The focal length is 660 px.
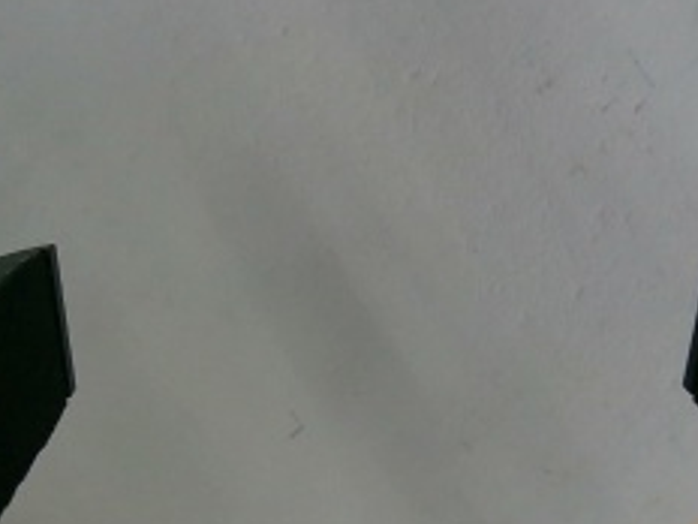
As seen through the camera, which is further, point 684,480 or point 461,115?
point 684,480

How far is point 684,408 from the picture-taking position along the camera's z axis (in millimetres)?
214

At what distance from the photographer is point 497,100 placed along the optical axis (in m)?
0.197

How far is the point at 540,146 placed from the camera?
0.655 ft

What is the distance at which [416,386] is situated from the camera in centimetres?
20.4

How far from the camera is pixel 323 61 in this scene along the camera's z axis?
0.622ft

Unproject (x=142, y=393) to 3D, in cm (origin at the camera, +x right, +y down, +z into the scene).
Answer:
(-6.2, 3.9, 19.5)

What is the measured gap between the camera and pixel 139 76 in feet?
0.605

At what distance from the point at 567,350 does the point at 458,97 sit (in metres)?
0.084

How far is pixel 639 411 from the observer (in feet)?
0.697

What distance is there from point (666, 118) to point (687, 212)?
2.9 cm

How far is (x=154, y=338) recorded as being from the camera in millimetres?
193

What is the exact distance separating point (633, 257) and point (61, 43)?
183 millimetres

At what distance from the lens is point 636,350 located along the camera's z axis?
0.689ft

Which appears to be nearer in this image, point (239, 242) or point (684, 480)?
point (239, 242)

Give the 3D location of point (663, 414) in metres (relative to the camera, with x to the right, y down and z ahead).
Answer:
(0.098, 0.047, 0.213)

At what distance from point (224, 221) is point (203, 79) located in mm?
42

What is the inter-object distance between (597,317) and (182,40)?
0.494 ft

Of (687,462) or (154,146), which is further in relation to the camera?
(687,462)

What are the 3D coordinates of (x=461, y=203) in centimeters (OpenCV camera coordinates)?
(3.4, -1.8, 19.9)

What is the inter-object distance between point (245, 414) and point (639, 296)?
126mm
